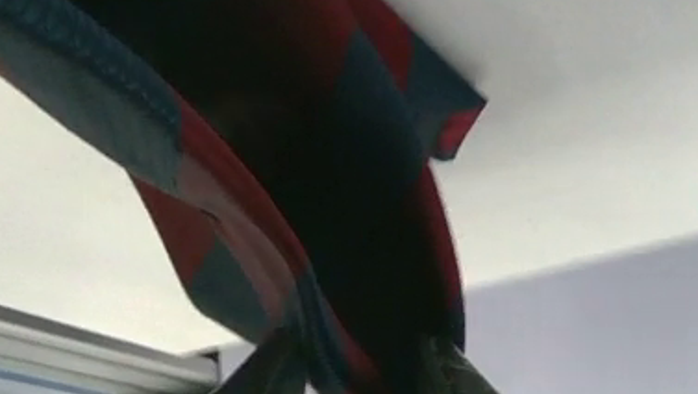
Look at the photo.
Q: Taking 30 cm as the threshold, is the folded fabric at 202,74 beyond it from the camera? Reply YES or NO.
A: NO
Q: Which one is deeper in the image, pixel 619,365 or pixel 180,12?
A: The more distant is pixel 619,365.
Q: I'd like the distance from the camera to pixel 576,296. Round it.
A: Maybe 30 cm.
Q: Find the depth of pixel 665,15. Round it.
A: Close to 15 cm.
